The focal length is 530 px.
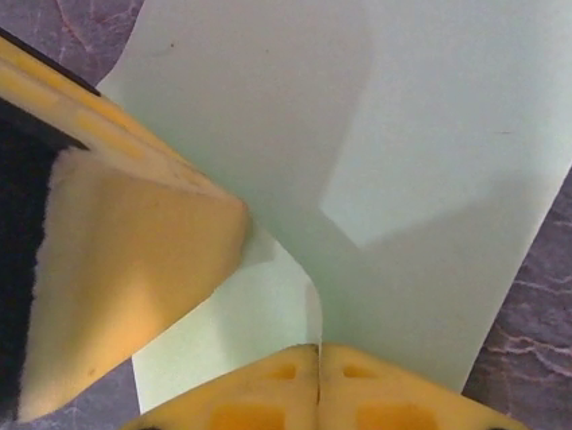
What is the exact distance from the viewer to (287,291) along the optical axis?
3.95 inches

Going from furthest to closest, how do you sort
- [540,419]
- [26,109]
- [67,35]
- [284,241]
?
1. [67,35]
2. [284,241]
3. [540,419]
4. [26,109]

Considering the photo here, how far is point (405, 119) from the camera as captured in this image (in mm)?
92

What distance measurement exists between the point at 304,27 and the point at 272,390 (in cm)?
6.7

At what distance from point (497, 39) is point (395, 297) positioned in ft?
0.156

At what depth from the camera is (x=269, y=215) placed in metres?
0.104

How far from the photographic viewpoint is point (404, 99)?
0.301 feet

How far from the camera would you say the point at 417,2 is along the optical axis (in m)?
0.091

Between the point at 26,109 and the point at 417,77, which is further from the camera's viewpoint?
the point at 417,77

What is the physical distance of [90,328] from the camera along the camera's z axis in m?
0.068

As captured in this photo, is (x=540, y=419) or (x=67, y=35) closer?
(x=540, y=419)

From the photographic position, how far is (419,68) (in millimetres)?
91

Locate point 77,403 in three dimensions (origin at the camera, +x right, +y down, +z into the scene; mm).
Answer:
(-47, 42, 125)

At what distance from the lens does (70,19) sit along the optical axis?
0.434 feet

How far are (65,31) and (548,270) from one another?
123mm

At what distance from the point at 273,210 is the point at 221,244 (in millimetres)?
18

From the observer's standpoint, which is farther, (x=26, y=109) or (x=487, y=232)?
(x=487, y=232)

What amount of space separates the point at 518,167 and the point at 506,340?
28 mm

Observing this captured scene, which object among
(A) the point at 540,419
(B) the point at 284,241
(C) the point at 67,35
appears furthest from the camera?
(C) the point at 67,35

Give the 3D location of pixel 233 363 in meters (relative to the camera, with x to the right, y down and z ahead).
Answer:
(-0.010, 0.028, 0.105)

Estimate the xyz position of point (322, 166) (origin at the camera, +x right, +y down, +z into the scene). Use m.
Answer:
(0.007, -0.009, 0.099)

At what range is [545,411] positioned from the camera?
0.081 meters
